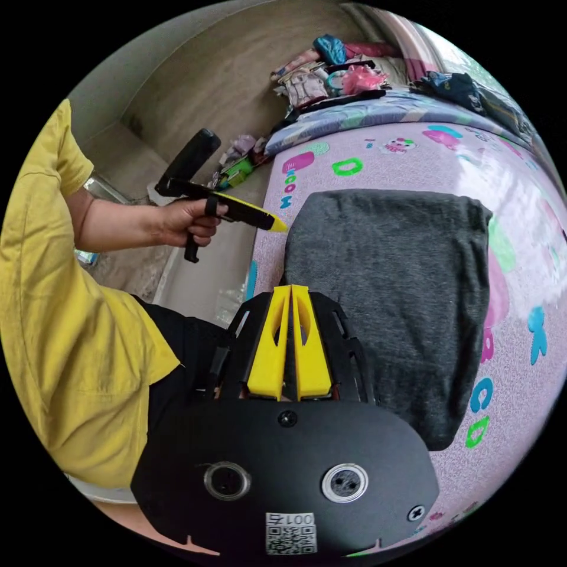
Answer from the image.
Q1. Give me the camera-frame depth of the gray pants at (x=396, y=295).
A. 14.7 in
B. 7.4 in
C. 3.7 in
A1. B. 7.4 in

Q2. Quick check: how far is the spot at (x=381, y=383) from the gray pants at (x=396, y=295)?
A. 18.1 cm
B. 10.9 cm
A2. B. 10.9 cm

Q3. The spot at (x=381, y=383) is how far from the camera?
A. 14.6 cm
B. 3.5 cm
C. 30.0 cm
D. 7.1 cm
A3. A. 14.6 cm

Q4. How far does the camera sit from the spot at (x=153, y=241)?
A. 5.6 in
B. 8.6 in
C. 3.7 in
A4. B. 8.6 in

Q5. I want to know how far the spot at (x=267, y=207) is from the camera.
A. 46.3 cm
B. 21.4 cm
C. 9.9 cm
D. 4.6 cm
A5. A. 46.3 cm

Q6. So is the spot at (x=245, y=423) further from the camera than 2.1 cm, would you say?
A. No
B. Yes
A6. B. Yes

